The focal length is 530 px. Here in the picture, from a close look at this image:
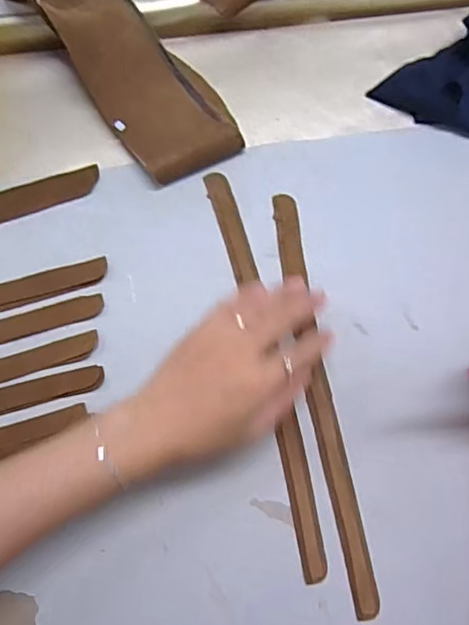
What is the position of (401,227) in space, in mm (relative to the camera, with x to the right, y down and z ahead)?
(124, -59, 450)

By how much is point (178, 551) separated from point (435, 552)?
0.611ft

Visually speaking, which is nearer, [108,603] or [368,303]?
[108,603]

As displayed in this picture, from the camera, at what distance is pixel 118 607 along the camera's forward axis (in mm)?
353

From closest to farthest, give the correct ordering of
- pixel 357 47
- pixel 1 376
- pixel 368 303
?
pixel 1 376
pixel 368 303
pixel 357 47

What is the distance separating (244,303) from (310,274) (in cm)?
8.4

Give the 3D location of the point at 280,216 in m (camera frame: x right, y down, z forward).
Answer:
(0.032, -0.070, 0.442)

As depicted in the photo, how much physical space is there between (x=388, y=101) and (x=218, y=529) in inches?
14.27

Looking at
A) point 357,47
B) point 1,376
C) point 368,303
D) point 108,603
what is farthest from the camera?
point 357,47

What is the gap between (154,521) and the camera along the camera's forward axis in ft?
1.22

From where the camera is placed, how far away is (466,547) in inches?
15.29

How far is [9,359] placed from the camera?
1.297 ft

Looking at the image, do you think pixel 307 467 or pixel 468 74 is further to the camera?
pixel 468 74

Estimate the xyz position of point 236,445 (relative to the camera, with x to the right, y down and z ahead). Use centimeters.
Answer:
(0.0, 8.7, 33.0)

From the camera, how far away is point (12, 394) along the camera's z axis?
390mm

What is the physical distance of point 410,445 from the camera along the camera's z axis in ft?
1.34

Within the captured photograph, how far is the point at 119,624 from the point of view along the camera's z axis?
350 mm

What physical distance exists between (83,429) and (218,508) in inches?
5.00

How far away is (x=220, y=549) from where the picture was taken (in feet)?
1.22

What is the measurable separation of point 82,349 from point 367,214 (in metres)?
0.25

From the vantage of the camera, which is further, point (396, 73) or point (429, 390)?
point (396, 73)

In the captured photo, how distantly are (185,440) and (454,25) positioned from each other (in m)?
0.39

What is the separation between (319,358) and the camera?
41.1cm
